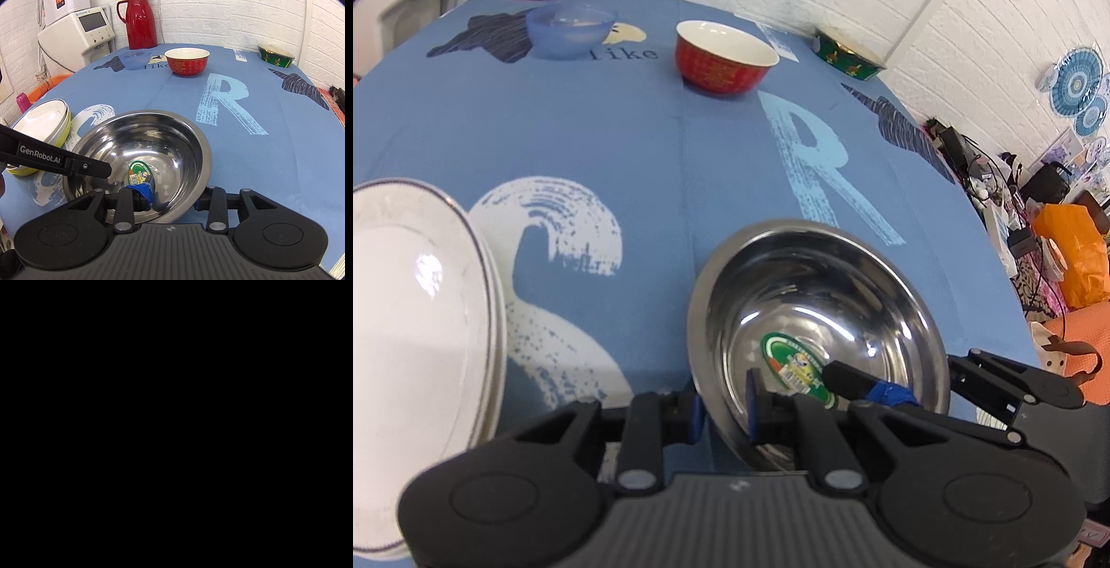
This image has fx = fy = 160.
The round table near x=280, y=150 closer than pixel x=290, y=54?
yes
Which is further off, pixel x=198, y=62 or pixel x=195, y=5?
pixel x=195, y=5
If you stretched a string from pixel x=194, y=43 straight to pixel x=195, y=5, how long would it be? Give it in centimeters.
19.2 cm
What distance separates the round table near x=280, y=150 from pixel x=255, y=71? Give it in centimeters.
31.2 cm
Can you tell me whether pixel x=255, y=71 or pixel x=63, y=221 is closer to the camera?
pixel x=63, y=221
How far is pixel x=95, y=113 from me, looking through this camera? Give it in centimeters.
28.1 cm
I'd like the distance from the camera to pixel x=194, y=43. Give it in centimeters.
65.2 cm
